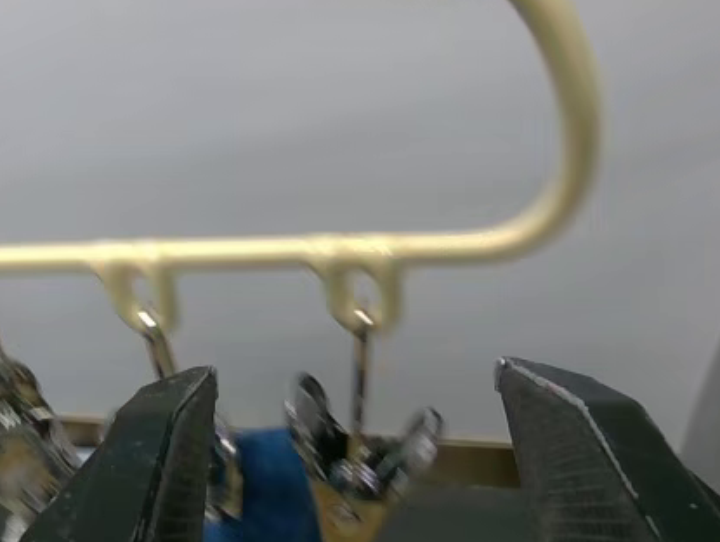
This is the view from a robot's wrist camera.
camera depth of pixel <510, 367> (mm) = 109
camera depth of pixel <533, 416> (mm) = 97
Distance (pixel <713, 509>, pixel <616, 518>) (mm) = 9
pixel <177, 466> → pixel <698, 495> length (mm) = 55
